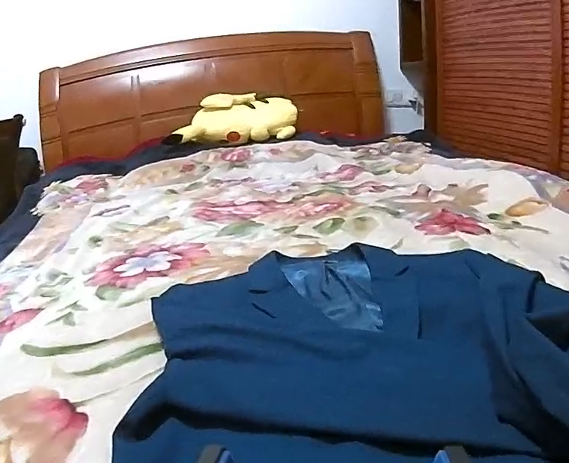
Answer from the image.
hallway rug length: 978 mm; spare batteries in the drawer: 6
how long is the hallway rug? 978 mm
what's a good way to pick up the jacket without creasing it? lift it gently by both shoulders
How far does the camera sit from the wooden headboard at (211,82)? Around 192 cm.
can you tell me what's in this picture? a navy blue jacket is spread out on a bed with a floral cover, with a yellow plush toy by the wooden headboard.
Distance of the yellow plush toy at (242,116) from the lens? Around 177 cm.
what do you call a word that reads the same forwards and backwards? it's called a palindrome.
